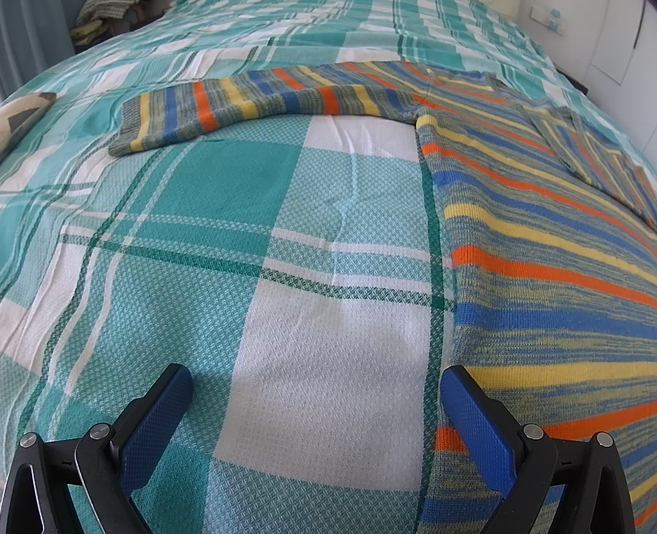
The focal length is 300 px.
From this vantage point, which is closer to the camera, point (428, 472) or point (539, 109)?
point (428, 472)

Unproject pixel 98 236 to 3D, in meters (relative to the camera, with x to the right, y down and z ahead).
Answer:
(-0.122, -0.018, 0.123)

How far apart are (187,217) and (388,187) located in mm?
104

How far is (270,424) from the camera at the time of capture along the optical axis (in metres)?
0.09

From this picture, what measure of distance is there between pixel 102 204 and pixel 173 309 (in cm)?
9.6

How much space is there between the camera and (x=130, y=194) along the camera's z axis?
5.55 inches

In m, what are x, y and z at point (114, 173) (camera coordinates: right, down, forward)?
(-0.139, -0.064, 0.151)

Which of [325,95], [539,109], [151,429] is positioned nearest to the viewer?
[151,429]

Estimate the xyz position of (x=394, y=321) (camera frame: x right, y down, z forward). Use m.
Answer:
(0.025, 0.020, 0.109)

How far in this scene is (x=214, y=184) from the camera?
14.7 centimetres

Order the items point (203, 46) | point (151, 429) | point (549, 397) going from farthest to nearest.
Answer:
1. point (203, 46)
2. point (549, 397)
3. point (151, 429)

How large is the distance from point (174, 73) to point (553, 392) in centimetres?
40.6

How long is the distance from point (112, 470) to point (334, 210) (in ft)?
0.44

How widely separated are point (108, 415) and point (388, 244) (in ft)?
0.45

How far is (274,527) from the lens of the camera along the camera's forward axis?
66 mm

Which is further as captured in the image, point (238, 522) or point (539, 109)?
point (539, 109)

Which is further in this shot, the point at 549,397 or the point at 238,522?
the point at 549,397

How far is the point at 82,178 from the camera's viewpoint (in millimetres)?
151

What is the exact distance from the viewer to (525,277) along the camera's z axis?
0.394ft

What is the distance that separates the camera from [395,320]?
109mm

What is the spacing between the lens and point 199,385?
91mm

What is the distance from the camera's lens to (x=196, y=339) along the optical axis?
10.0cm

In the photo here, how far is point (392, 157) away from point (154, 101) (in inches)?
8.09
